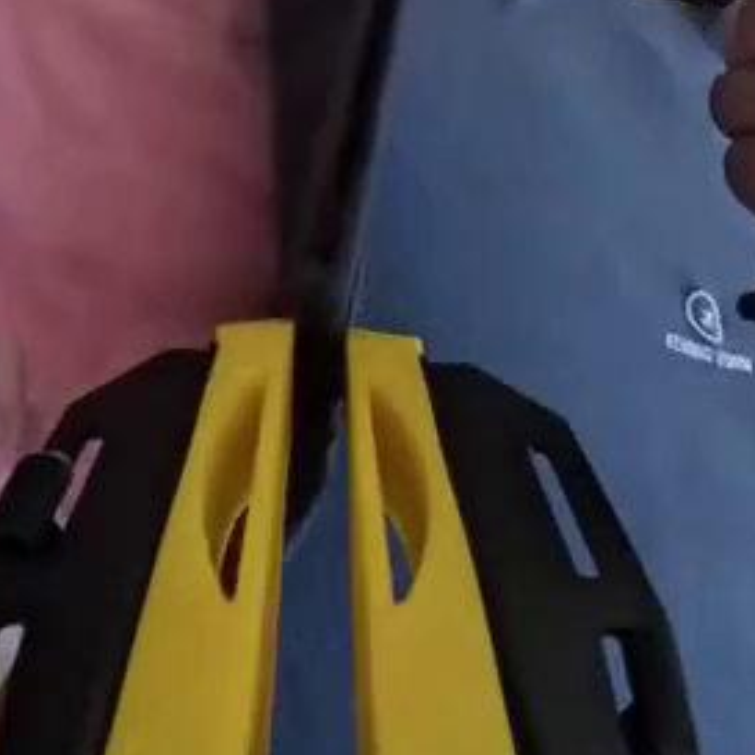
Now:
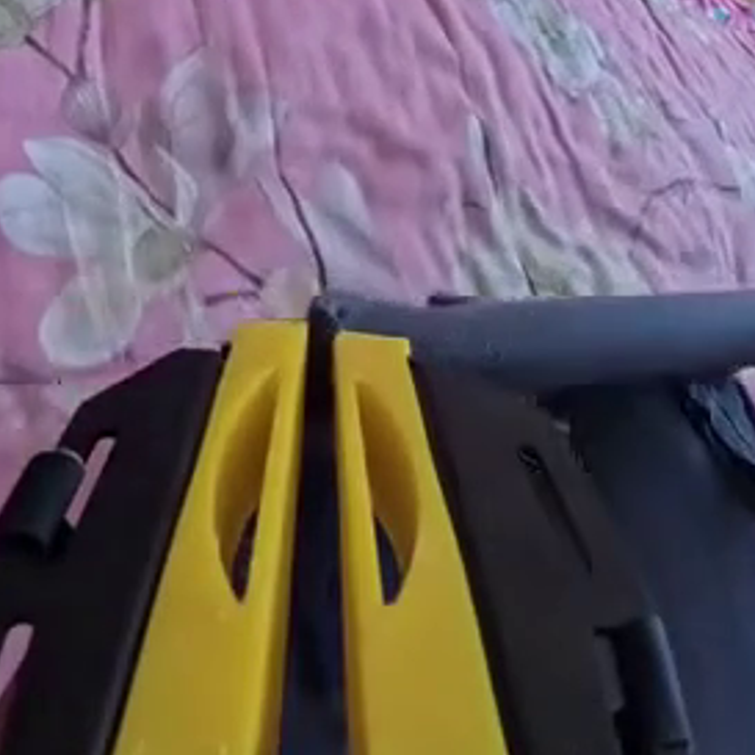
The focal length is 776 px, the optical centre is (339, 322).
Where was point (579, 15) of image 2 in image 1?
out of view
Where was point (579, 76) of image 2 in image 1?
out of view
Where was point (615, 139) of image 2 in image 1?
out of view
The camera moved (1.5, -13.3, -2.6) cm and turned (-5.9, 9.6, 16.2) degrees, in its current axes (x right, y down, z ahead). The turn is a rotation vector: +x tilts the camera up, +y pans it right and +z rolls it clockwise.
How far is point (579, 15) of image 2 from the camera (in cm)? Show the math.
Same point in image 1: out of view, so can't triangulate
Estimated depth ≈ 66.7 cm
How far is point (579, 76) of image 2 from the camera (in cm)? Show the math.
Same point in image 1: out of view, so can't triangulate
Estimated depth ≈ 61.3 cm
